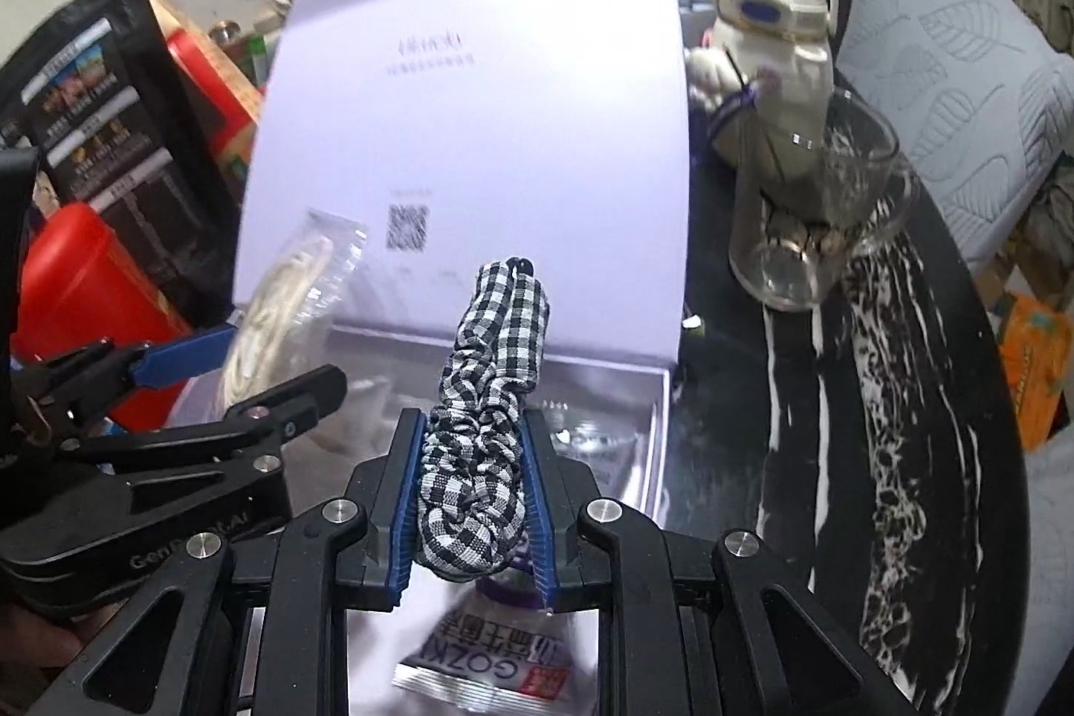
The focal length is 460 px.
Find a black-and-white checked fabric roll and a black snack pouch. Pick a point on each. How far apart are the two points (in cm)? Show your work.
Black-and-white checked fabric roll: pixel (470, 481), depth ≈ 9.9 cm
Black snack pouch: pixel (119, 162), depth ≈ 22.2 cm
Gap across the image ≈ 26.5 cm
Depth gap = 22.2 - 9.9 = 12.3 cm
Total distance = √(gap across the image² + depth gap²) = √(26.5² + 12.3²) = 29.2 cm
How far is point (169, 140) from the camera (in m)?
0.232
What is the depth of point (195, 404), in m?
0.206
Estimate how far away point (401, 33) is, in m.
0.196
